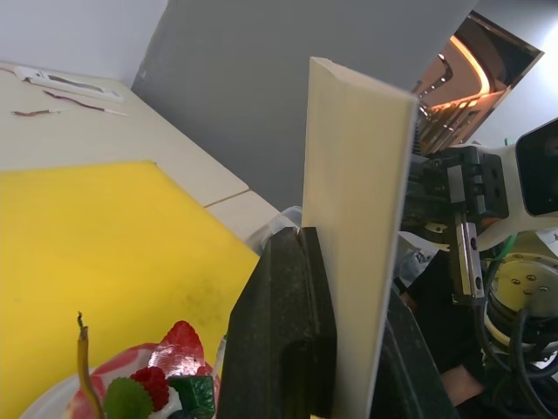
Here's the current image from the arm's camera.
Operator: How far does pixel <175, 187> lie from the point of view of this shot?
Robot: 19.6 inches
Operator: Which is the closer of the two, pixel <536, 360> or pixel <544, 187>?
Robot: Pixel <544, 187>
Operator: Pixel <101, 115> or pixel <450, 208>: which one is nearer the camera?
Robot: Pixel <450, 208>
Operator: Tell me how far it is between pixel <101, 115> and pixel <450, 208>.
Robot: 23.5 inches
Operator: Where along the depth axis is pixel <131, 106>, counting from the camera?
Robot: 28.1 inches
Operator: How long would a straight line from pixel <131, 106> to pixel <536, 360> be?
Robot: 29.8 inches
